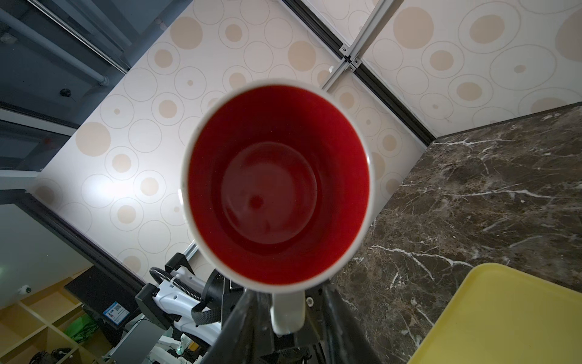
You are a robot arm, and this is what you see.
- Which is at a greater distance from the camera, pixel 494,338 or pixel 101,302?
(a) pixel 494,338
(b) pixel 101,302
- (b) pixel 101,302
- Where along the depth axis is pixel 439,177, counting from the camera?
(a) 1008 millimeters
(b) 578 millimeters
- (b) 578 millimeters
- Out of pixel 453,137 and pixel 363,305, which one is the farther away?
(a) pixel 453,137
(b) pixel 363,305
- (a) pixel 453,137
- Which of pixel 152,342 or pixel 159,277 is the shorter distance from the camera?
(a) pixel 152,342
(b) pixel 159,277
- (b) pixel 159,277
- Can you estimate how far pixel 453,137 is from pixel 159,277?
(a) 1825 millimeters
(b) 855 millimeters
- (b) 855 millimeters
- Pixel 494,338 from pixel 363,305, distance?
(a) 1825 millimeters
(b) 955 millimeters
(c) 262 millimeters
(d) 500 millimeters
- (c) 262 millimeters
